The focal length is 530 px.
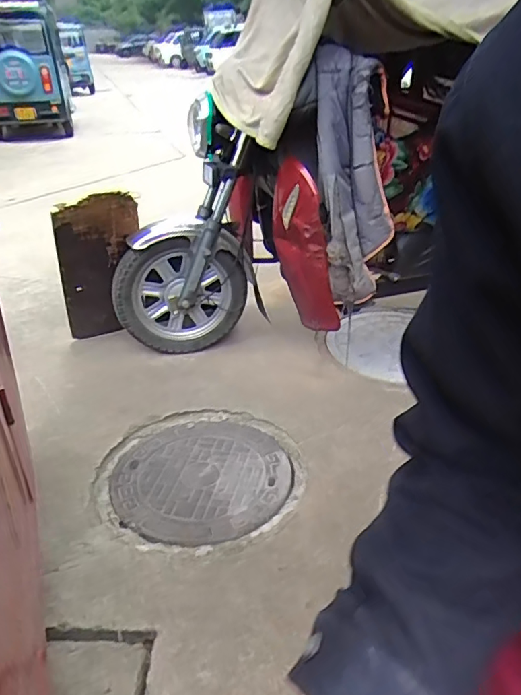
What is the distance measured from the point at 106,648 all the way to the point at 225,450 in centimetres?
81.7

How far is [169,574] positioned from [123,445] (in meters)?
0.662

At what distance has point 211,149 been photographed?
2291 millimetres

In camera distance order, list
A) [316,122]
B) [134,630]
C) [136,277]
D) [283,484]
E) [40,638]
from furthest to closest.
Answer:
[136,277]
[316,122]
[283,484]
[40,638]
[134,630]

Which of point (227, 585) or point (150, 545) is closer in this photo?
point (227, 585)

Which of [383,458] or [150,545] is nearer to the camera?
[150,545]

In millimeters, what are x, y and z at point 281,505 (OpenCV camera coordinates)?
(67, 501, 1679)

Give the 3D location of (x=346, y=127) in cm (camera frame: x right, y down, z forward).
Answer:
(30.7, -78.1, 188.1)

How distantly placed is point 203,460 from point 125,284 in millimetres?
953

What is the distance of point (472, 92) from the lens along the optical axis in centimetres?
22.9

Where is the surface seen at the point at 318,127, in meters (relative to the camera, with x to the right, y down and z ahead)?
(0.211, -0.805, 1.939)

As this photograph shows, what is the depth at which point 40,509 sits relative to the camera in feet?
5.463

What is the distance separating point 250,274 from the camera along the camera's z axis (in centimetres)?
262.2

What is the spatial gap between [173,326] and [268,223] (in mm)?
814

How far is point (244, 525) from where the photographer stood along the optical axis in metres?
1.585

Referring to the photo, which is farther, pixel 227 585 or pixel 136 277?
pixel 136 277

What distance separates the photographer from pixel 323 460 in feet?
6.126

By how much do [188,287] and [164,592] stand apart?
54.64 inches

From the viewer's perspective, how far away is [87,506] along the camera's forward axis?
1698mm

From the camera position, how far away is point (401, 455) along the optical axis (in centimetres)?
188.9

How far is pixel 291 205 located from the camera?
6.648ft

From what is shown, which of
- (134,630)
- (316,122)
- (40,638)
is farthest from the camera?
(316,122)

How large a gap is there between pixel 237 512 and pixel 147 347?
1178mm
